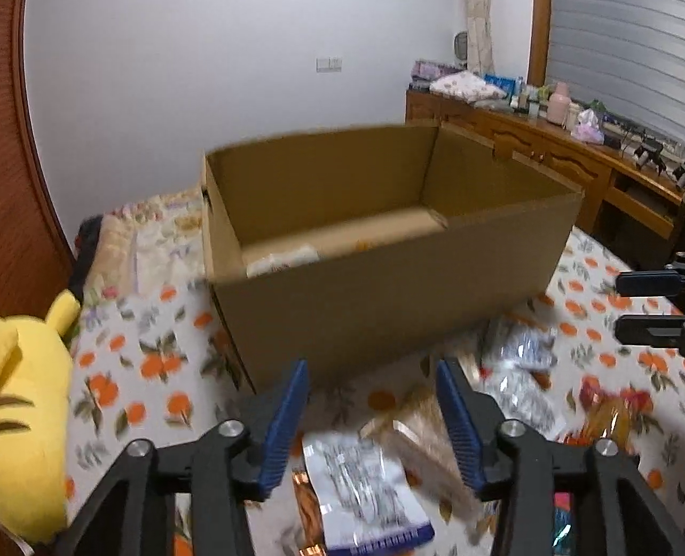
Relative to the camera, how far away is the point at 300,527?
0.152 metres

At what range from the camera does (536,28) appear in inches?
48.51

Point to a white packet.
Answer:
[280, 261]

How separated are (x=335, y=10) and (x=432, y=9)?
2.384ft

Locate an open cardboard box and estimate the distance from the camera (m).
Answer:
(386, 310), 0.199 m

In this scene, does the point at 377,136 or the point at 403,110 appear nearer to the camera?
the point at 377,136

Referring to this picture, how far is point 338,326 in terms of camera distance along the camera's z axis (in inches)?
7.49

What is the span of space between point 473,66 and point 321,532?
7.430 feet

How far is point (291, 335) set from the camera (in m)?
0.180

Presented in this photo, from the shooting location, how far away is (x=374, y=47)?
173.9 cm

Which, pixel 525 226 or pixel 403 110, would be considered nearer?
pixel 525 226

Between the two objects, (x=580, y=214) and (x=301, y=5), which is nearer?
(x=580, y=214)

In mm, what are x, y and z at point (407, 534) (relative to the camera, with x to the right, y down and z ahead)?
(33, 145, 141)

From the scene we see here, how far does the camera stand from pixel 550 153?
1.190 metres

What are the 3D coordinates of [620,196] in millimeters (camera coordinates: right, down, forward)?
(1087, -333, 922)

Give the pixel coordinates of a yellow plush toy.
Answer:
(13, 406)

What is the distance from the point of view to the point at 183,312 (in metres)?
0.297

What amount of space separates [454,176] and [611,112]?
63.71 inches

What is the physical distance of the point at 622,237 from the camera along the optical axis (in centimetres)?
115.2

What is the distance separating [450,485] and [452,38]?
8.616ft
